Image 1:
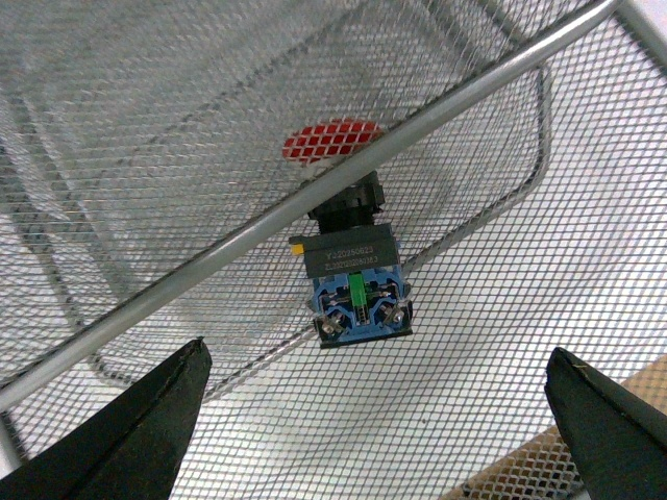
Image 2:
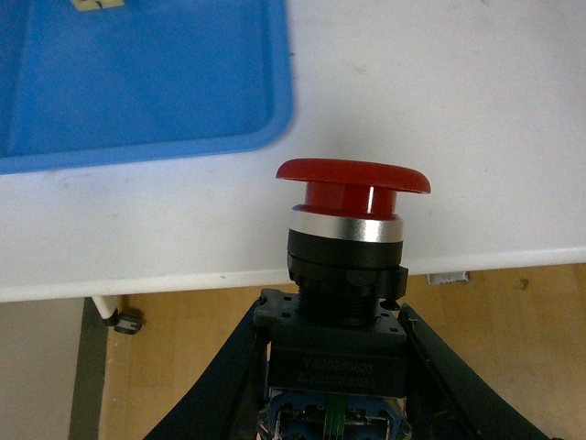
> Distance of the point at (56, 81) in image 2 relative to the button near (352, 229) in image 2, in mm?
362 millimetres
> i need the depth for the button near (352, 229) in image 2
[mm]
82 millimetres
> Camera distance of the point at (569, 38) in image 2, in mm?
308 millimetres
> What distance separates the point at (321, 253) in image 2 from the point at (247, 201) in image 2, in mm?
207 millimetres
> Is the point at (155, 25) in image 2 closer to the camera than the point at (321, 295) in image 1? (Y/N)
N
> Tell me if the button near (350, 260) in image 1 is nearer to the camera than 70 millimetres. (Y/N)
N
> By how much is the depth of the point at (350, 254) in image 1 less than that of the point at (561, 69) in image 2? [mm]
156 millimetres
